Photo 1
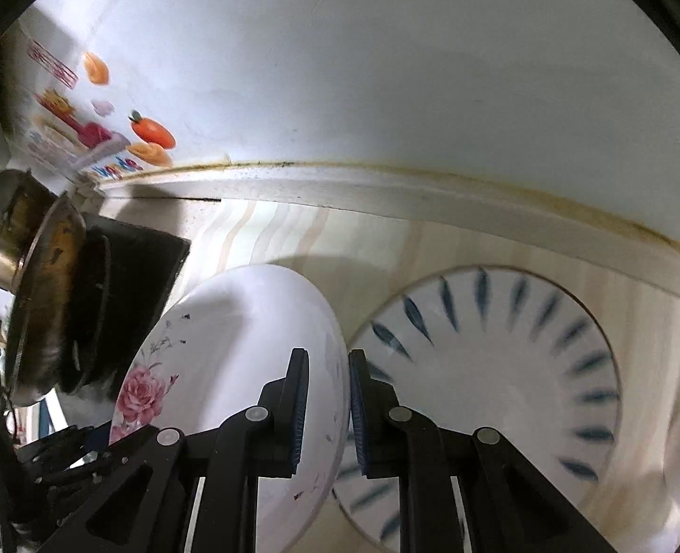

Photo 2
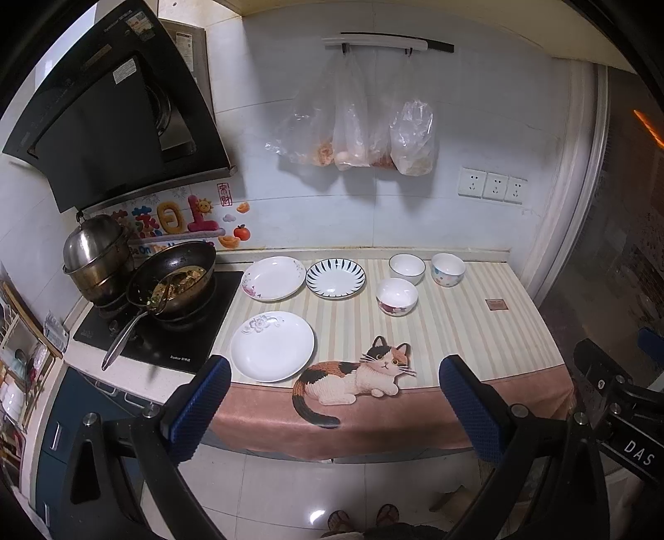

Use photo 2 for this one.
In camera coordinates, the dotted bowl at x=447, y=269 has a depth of 0.762 m.
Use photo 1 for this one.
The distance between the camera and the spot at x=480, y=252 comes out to 0.183 m.
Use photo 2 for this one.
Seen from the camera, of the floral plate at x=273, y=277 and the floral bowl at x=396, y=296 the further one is the floral plate.
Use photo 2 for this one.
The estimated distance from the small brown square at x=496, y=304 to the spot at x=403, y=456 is 0.714 m.
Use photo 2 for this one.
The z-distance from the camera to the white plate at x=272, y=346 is 0.612 m.
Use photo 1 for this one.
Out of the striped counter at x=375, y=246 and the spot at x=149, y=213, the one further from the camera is the spot at x=149, y=213.
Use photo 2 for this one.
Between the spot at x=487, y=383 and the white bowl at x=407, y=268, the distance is 0.408 m.
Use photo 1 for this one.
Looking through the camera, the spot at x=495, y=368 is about 0.154 m away.
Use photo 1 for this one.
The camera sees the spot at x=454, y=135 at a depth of 0.137 m.
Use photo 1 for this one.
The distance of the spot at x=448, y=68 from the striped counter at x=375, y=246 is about 0.137 m.
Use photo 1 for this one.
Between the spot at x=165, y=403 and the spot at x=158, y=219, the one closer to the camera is the spot at x=165, y=403.
